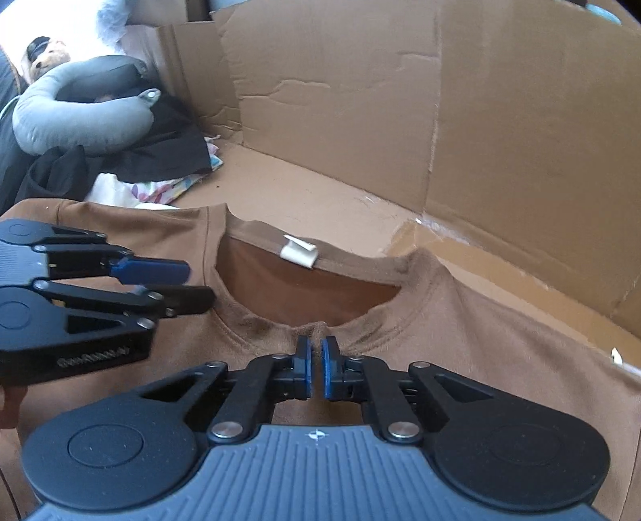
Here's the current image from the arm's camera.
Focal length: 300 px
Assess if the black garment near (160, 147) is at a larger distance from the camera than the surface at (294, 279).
yes
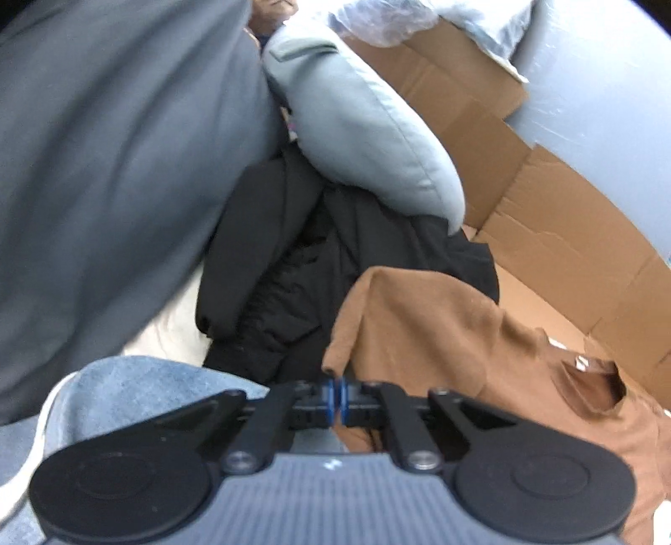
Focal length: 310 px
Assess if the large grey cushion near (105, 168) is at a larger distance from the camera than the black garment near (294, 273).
no
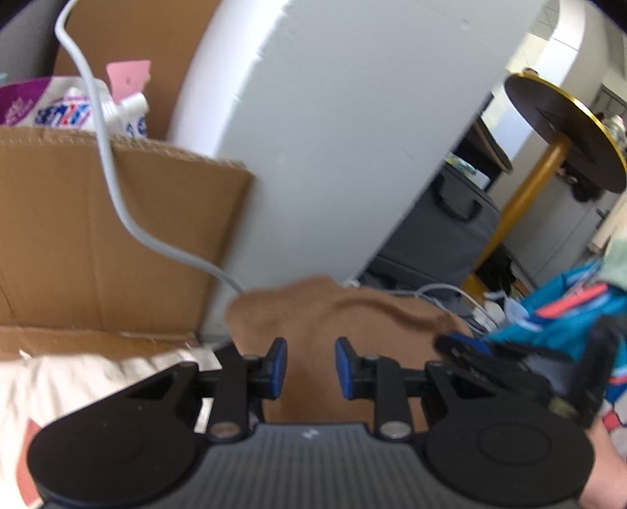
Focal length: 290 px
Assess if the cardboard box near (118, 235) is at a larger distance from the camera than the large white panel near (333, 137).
no
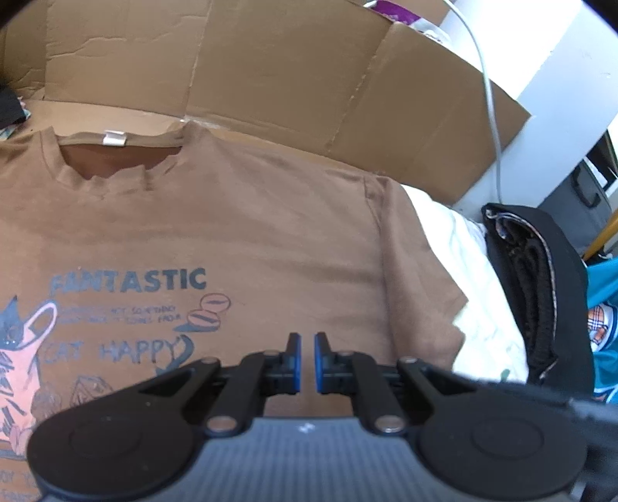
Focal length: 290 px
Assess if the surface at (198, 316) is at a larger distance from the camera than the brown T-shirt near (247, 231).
no
